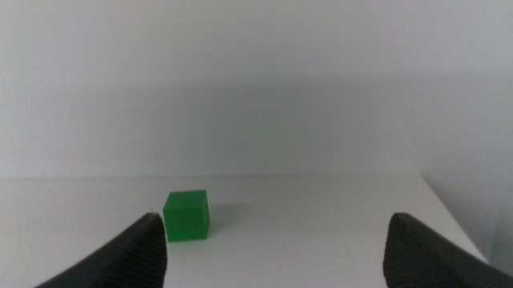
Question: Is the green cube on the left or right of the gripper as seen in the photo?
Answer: left

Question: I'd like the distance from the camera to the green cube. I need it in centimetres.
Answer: 47.3 cm

